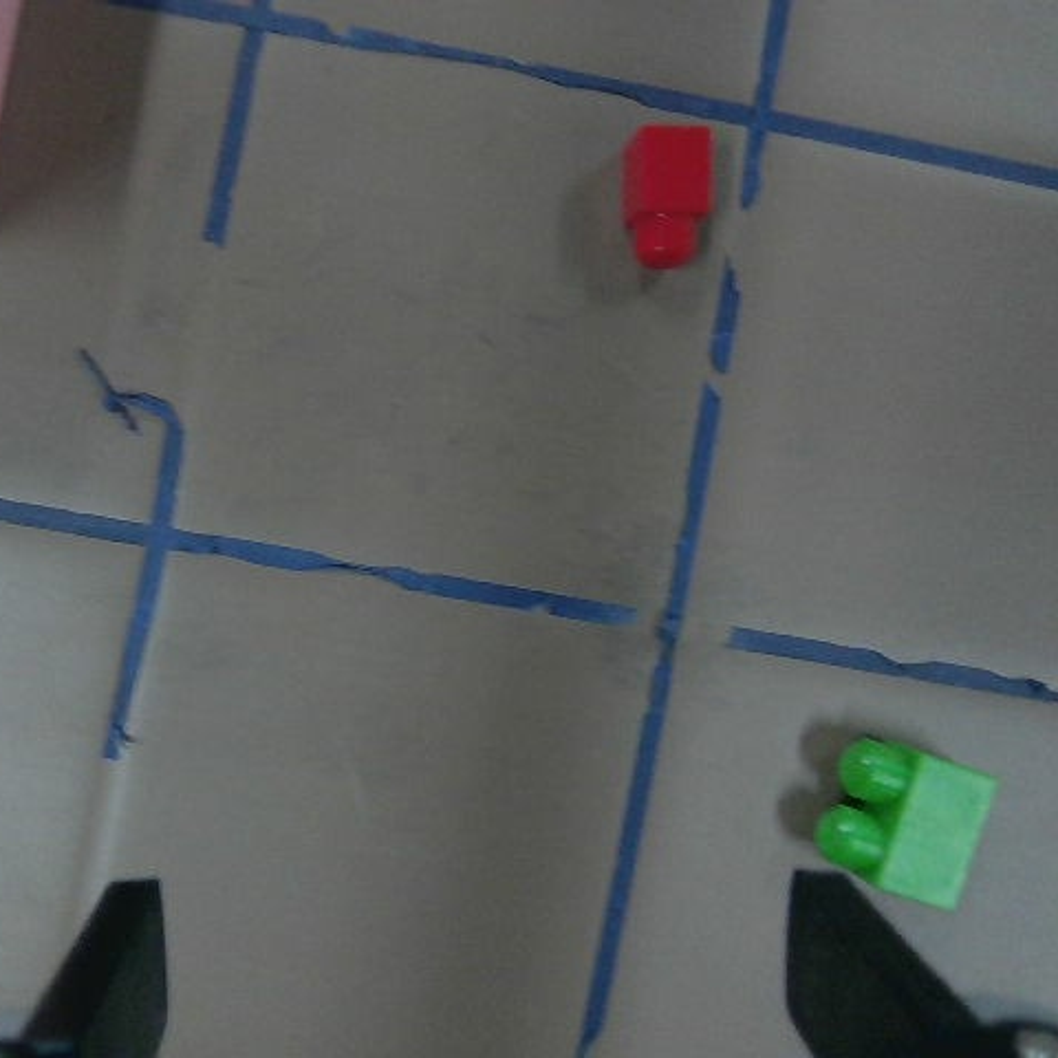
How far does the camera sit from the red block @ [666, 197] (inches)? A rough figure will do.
17 inches.
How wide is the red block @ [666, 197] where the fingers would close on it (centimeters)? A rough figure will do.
4 centimeters.
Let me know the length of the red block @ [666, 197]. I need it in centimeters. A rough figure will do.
6 centimeters.
